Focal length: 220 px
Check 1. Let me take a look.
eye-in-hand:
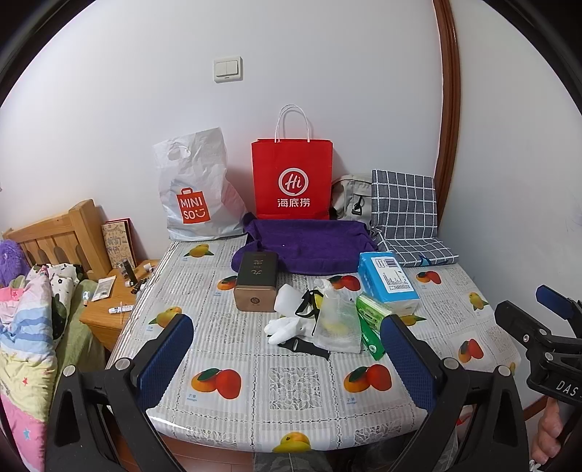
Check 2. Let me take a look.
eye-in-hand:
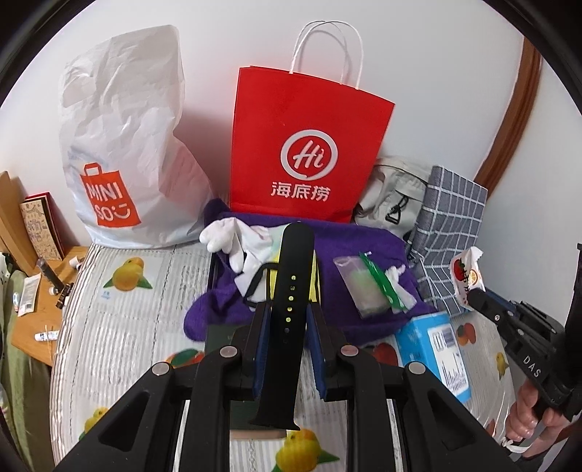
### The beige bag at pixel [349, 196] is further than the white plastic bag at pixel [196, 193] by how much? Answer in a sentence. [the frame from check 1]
The depth offset of the beige bag at pixel [349, 196] relative to the white plastic bag at pixel [196, 193] is 5.7 inches.

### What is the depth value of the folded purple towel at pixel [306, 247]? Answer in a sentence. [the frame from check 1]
The distance between the lens and the folded purple towel at pixel [306, 247] is 24.3 inches.

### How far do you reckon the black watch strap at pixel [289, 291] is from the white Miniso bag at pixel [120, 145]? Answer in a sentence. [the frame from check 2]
The direct distance between the black watch strap at pixel [289, 291] and the white Miniso bag at pixel [120, 145] works out to 9.1 inches.

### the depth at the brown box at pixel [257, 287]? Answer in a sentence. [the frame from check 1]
Looking through the camera, the brown box at pixel [257, 287] is about 16.0 inches away.

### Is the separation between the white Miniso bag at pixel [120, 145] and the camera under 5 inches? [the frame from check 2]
No.

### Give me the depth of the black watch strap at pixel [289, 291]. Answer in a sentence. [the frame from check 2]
The black watch strap at pixel [289, 291] lies at roughly 5.0 inches from the camera.

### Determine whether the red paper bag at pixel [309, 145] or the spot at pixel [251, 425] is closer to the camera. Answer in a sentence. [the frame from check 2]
The red paper bag at pixel [309, 145] and the spot at pixel [251, 425] differ in depth, and the closer of them is the spot at pixel [251, 425].

